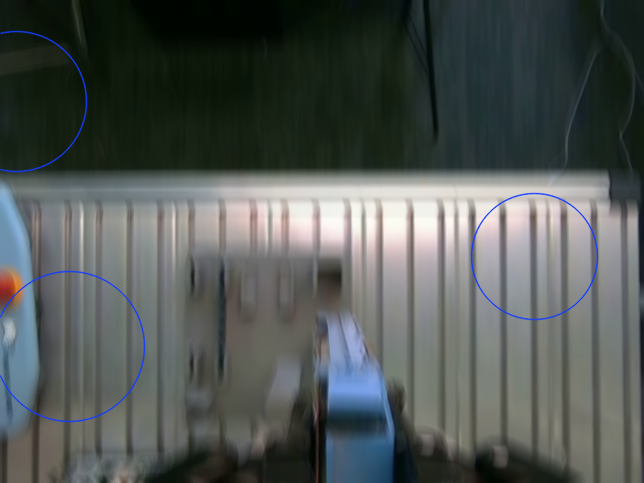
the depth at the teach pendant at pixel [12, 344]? 460 mm
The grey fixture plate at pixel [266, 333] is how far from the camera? 493 mm
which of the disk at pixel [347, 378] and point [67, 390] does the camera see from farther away Point [67, 390]
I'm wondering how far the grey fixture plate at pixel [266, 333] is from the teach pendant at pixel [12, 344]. 296 mm
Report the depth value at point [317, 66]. 1336 mm
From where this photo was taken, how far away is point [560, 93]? 1358 mm
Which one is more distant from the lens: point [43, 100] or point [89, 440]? Point [43, 100]
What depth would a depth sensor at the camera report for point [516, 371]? 504 mm
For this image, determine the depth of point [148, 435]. 499 mm
